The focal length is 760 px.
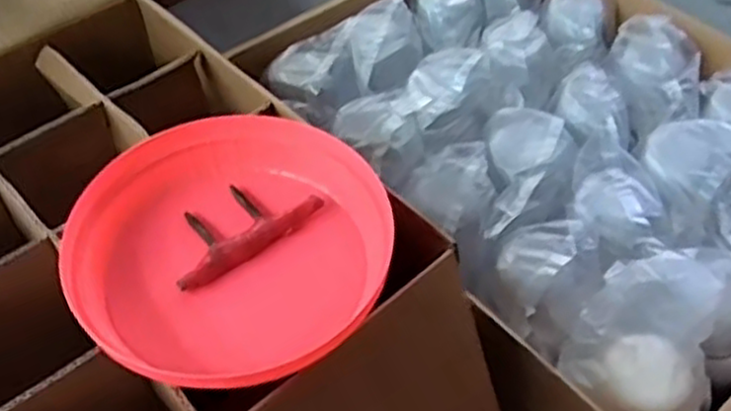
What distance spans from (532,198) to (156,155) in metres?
0.41

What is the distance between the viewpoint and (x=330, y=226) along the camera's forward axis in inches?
23.61

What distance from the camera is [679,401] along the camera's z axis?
27.15 inches

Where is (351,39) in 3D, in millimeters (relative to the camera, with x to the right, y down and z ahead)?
(-19, -216, 986)

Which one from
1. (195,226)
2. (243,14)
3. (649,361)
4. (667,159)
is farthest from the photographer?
(243,14)

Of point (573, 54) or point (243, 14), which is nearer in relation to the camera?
point (573, 54)

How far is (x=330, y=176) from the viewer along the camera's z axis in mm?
604

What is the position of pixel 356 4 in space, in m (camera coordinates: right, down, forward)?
(-0.013, -0.273, 1.028)

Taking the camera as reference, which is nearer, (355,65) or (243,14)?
(355,65)

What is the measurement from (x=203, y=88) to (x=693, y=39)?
654 mm

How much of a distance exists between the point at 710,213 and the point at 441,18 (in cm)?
43.3

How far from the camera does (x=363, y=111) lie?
898mm

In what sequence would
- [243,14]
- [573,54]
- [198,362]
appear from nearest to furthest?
1. [198,362]
2. [573,54]
3. [243,14]

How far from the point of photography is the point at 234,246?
563 millimetres

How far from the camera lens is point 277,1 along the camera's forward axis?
1500 mm

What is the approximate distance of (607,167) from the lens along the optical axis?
863 mm

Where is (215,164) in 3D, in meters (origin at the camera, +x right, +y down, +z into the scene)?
(-0.123, -0.034, 0.621)

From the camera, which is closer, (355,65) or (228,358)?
(228,358)

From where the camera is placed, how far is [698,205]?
0.84 m

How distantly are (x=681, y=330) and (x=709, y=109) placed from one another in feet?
1.24

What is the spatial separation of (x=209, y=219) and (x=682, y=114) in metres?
0.63

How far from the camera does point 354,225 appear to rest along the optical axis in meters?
0.60

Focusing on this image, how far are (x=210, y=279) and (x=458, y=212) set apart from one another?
1.037 ft
